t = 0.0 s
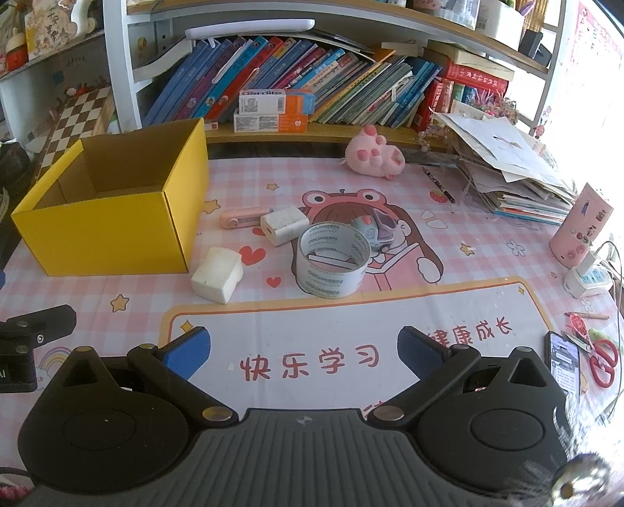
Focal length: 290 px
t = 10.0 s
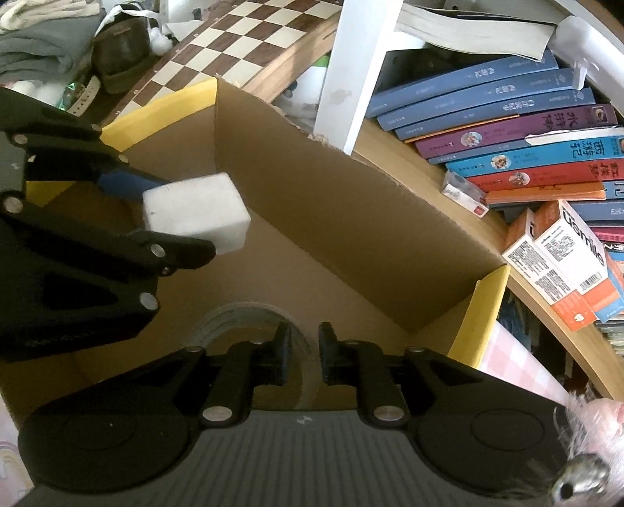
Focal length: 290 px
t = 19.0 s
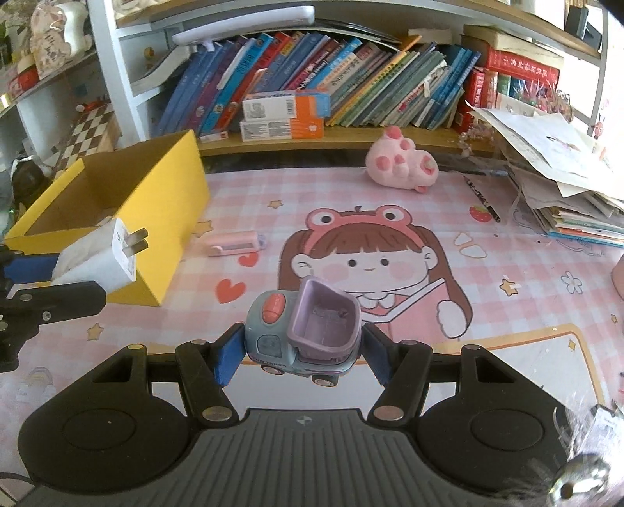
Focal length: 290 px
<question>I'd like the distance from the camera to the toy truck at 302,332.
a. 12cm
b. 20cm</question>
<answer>a</answer>
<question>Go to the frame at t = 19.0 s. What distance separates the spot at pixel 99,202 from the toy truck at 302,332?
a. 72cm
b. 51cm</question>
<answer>b</answer>
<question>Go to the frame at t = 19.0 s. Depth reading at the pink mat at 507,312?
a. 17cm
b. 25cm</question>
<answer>b</answer>
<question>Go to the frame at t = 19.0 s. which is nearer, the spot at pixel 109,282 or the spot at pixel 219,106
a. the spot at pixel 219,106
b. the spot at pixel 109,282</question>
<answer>b</answer>
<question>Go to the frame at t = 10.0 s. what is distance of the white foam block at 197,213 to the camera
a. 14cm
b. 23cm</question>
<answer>a</answer>
